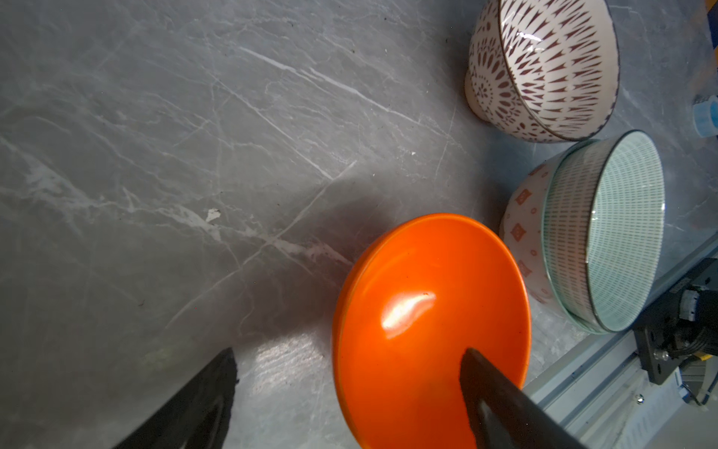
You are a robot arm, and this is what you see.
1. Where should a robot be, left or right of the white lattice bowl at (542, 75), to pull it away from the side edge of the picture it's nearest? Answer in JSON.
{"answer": "left"}
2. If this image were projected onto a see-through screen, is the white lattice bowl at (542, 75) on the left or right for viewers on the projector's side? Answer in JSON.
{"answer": "right"}
